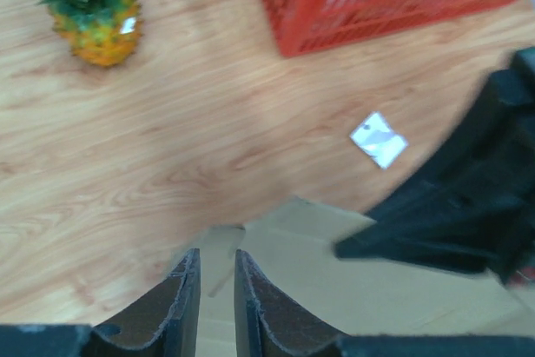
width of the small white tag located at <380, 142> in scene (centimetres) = 6.5
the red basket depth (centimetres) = 43.8
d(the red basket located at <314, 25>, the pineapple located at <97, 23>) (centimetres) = 24.5
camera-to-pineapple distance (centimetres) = 39.6
